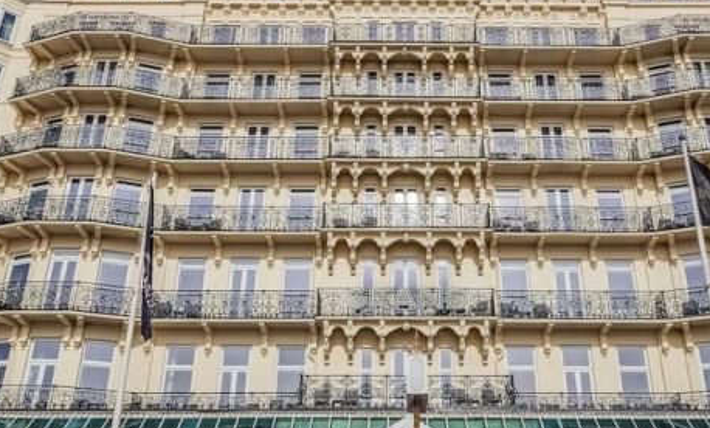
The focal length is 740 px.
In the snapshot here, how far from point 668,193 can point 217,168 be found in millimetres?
17536

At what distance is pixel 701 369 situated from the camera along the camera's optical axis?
2519 centimetres

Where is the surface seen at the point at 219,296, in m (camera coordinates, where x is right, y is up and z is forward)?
(-4.87, -2.97, 27.42)

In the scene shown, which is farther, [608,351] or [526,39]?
[526,39]

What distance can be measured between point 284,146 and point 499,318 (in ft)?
35.1

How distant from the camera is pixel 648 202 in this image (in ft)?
92.2

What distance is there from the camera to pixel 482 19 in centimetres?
3194

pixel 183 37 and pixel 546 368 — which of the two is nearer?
pixel 546 368

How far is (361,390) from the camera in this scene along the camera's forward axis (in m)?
25.5

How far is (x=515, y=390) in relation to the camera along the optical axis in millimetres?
25573

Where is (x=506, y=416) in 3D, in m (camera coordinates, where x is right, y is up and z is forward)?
(4.81, -6.40, 23.69)

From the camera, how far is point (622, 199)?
93.5 feet

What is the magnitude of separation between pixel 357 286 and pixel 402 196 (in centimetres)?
408

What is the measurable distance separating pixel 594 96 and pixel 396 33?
866cm

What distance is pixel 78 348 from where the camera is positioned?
2669 cm

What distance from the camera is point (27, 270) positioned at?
28.4m

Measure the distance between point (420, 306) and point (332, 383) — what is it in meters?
4.02

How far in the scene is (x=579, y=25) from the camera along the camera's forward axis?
104 feet

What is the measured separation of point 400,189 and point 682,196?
35.8 ft

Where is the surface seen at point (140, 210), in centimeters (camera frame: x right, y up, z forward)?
(-812, 17, 2882)
